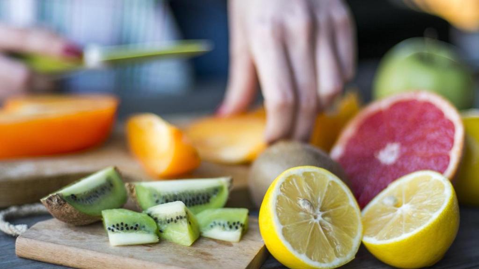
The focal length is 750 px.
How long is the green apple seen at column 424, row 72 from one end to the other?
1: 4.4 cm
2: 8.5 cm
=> 2: 8.5 cm
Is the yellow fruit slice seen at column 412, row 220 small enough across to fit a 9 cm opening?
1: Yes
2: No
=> 1: Yes
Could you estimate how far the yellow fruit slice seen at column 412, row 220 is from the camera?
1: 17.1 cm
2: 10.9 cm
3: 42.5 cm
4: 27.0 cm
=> 3: 42.5 cm
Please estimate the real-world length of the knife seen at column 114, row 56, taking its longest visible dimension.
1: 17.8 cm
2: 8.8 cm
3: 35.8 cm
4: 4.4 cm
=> 1: 17.8 cm
